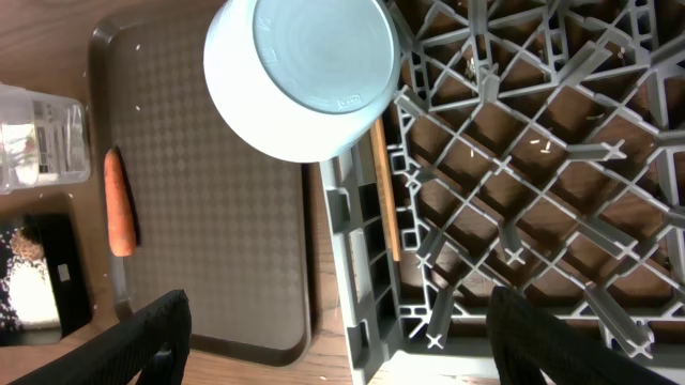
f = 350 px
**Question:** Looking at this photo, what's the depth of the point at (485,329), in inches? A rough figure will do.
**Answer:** 12 in

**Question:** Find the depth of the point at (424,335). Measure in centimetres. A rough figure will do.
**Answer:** 31 cm

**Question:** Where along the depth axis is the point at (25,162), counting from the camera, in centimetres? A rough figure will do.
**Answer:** 40 cm

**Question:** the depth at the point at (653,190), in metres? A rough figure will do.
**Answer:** 0.24 m

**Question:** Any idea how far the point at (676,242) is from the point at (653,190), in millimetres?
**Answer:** 37 mm

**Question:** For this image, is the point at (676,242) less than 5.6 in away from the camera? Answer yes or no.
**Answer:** no

